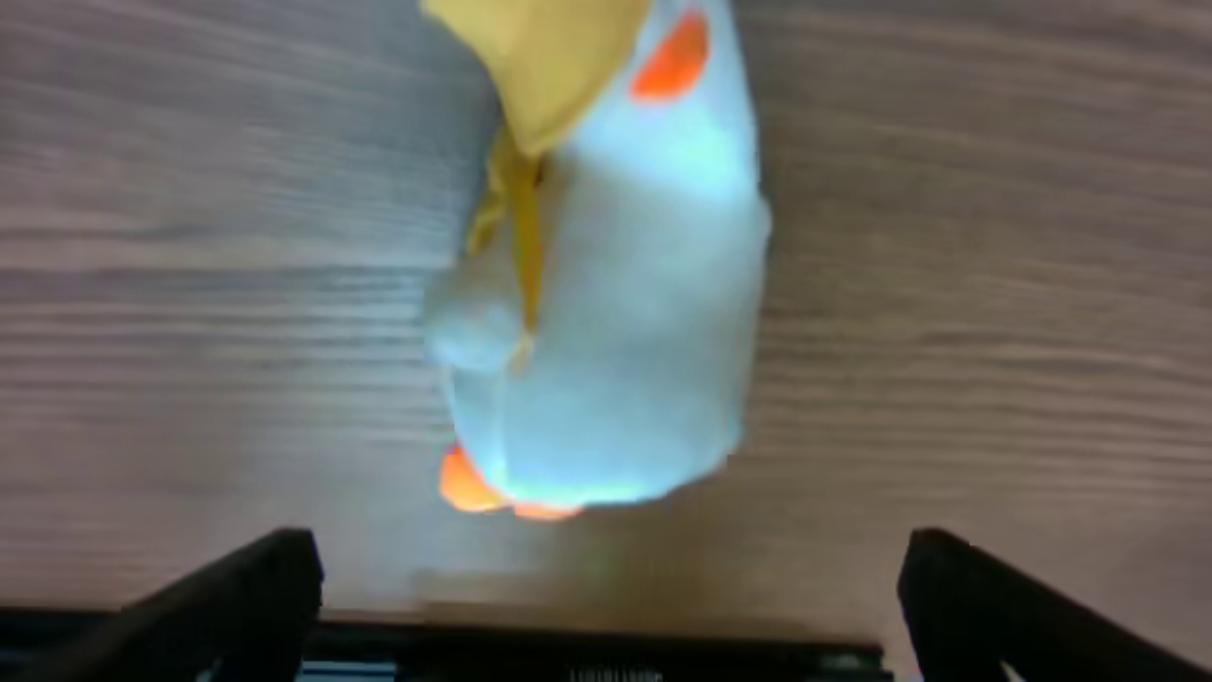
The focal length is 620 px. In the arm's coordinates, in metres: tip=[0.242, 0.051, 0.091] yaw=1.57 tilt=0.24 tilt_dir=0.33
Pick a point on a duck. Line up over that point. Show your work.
Duck: pixel (595, 302)
Where the gripper would land: (584, 369)
Offset right in the picture ≈ 0.003 m
Offset up in the picture ≈ 0.014 m
Picture right, in the arm's axes = (cos(yaw), sin(yaw)) = (cos(1.57), sin(1.57)) = (0.001, 1.000)
Picture up, in the arm's axes = (-sin(yaw), cos(yaw)) = (-1.000, 0.001)
Move = offset right × picture right + offset up × picture up = 0.003 × (0.001, 1.000) + 0.014 × (-1.000, 0.001) = (-0.014, 0.003) m
Target = tip + move = (0.242, 0.051) + (-0.014, 0.003) = (0.228, 0.054) m
Distance to move = √((-0.014)² + 0.003²) = 0.014 m
Lined up before the move (within 0.02 m)? 0.014 < 0.02, so yes
